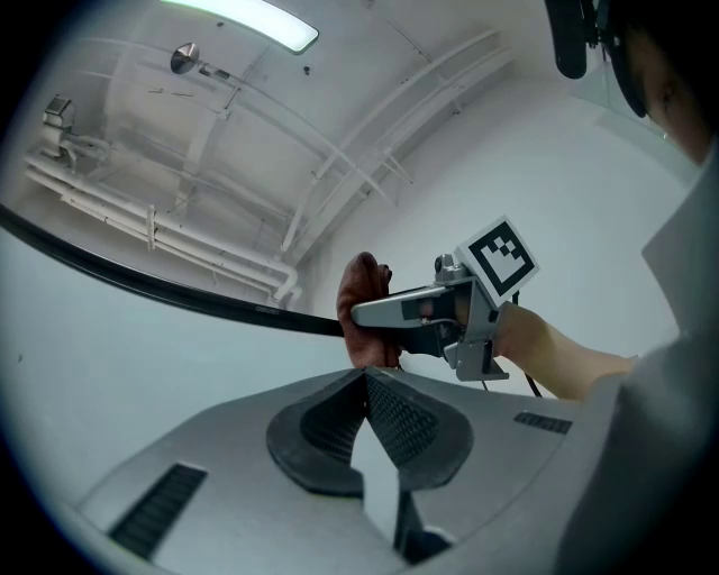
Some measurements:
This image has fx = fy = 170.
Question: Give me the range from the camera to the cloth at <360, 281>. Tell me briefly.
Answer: From where the picture was taken, the cloth at <360, 281> is about 0.184 m away.

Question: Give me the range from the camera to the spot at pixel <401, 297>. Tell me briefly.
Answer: From where the picture was taken, the spot at pixel <401, 297> is about 0.163 m away.

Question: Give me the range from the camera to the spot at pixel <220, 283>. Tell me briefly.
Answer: From where the picture was taken, the spot at pixel <220, 283> is about 1.385 m away.

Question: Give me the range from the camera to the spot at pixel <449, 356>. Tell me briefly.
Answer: From where the picture was taken, the spot at pixel <449, 356> is about 0.162 m away.

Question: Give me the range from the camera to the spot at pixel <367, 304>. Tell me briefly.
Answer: From where the picture was taken, the spot at pixel <367, 304> is about 0.175 m away.

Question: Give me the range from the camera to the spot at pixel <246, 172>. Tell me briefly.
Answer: From where the picture was taken, the spot at pixel <246, 172> is about 1.411 m away.

